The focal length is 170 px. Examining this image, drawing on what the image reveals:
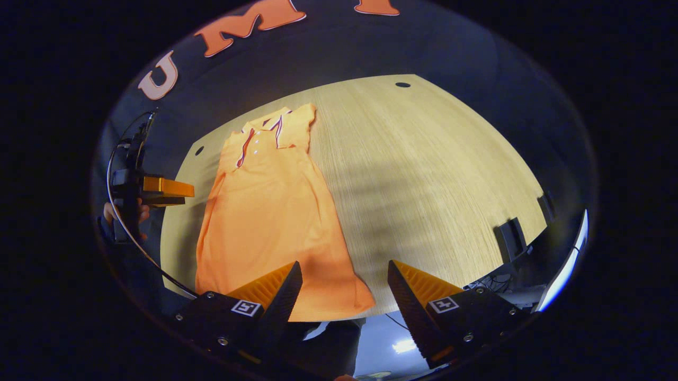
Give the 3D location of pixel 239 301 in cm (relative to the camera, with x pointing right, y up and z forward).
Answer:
(-5.6, -6.7, 6.4)

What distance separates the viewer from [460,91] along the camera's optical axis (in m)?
0.432

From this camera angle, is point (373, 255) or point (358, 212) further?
point (358, 212)

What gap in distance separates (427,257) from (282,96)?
2.355ft

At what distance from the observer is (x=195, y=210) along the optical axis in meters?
0.320

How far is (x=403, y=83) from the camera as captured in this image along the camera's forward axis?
17.11 inches

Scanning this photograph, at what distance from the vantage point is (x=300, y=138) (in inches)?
13.26

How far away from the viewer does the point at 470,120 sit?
11.37 inches

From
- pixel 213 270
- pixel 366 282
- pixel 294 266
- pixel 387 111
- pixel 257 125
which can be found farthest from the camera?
pixel 257 125

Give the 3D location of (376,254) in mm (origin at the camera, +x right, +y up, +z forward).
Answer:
(47, -87, 202)

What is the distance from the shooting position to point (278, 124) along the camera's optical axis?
1.307 ft

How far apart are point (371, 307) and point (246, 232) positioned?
234 mm

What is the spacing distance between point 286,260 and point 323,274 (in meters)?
0.060

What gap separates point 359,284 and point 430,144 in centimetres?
28.9

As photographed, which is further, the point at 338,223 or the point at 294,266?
the point at 338,223

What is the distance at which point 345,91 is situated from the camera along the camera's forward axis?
0.455m

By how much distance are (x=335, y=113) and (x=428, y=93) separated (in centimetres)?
31.1

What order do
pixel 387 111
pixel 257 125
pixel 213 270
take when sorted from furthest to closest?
pixel 257 125, pixel 387 111, pixel 213 270

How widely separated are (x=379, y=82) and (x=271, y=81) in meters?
0.388

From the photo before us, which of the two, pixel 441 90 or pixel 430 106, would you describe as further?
pixel 441 90

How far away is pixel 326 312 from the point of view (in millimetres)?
167

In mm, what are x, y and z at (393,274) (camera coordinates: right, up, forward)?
(45, -76, 124)

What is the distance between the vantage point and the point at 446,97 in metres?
0.360
